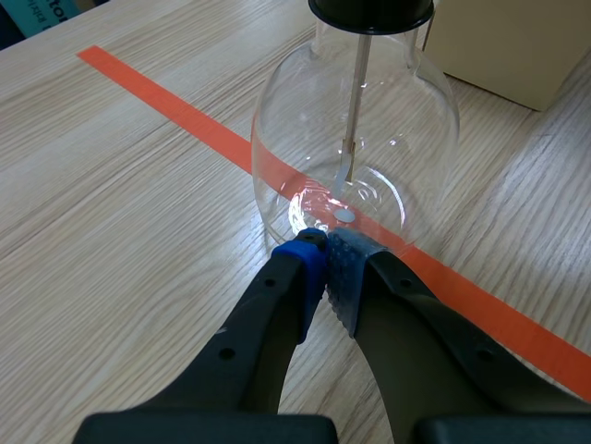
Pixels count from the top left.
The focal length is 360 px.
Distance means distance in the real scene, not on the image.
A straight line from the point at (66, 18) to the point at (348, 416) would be 477 millimetres long.
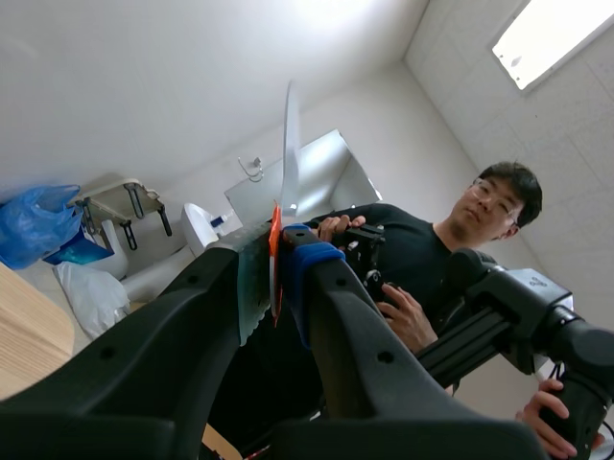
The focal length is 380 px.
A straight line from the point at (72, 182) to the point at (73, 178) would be 30 millimetres long.
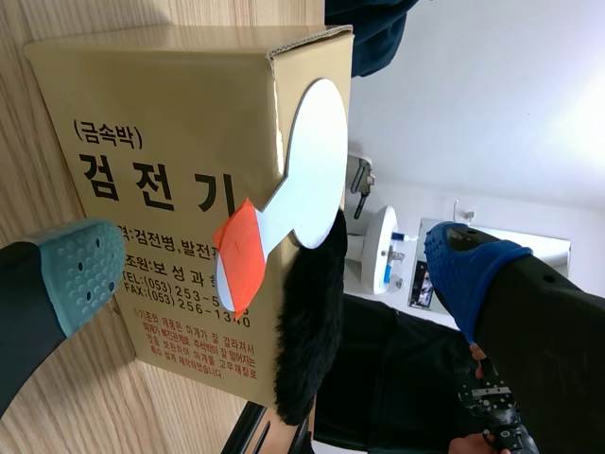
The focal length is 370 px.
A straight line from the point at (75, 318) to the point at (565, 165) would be 2132 millimetres long.
